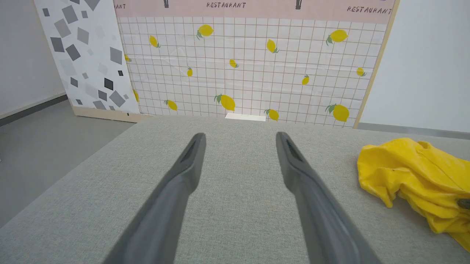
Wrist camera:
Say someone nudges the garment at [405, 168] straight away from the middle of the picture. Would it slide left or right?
right
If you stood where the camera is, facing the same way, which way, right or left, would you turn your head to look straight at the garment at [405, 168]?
right
